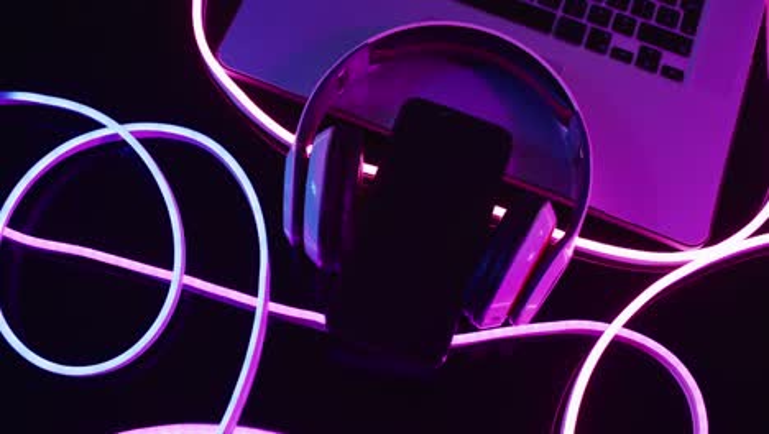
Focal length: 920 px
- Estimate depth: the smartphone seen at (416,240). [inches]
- 19.3 in
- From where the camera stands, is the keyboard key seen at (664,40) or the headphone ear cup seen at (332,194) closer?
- the headphone ear cup
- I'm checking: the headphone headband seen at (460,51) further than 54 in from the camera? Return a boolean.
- false
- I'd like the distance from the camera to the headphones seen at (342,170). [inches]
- 19.5 in
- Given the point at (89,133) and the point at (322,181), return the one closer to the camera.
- the point at (322,181)
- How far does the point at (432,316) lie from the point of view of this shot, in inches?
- 19.1 in
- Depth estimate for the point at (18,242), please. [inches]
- 22.2 in
